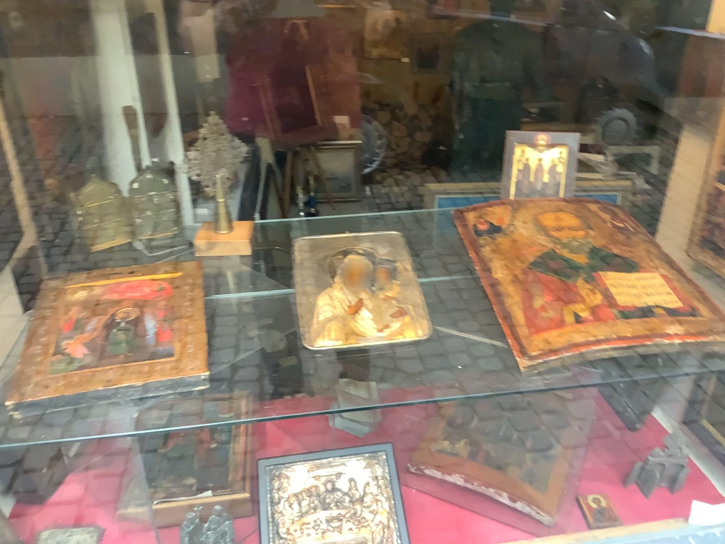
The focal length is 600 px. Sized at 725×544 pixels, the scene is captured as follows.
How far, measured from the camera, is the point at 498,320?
0.86 metres

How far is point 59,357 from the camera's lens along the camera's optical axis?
3.01ft

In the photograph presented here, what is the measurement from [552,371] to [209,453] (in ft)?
1.80

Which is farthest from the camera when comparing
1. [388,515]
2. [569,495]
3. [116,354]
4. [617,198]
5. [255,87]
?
[569,495]

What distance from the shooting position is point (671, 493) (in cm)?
123

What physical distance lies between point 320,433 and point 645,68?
636 millimetres

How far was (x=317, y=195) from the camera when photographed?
71 centimetres

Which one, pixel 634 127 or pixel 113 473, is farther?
pixel 113 473

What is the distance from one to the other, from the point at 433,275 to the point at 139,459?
63 centimetres

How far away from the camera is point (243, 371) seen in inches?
35.0

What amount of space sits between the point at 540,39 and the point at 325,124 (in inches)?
9.9

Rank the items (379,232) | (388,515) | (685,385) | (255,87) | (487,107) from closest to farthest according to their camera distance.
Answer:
(255,87)
(487,107)
(379,232)
(388,515)
(685,385)

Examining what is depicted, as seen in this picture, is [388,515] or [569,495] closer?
[388,515]

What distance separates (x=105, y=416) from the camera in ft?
2.82

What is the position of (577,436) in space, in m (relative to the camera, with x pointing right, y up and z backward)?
(0.37, -0.28, -1.02)

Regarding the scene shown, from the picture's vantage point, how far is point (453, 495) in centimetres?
119

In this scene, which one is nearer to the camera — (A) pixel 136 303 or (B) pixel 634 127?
(B) pixel 634 127

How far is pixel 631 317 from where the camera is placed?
0.97 metres

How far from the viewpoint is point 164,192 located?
2.21 feet

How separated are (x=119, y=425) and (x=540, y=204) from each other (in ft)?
2.13

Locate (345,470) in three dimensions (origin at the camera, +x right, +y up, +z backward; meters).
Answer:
(-0.02, -0.38, -1.15)

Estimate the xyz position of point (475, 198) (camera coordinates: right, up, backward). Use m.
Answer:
(0.15, 0.09, -0.78)

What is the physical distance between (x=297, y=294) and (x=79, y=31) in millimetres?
380
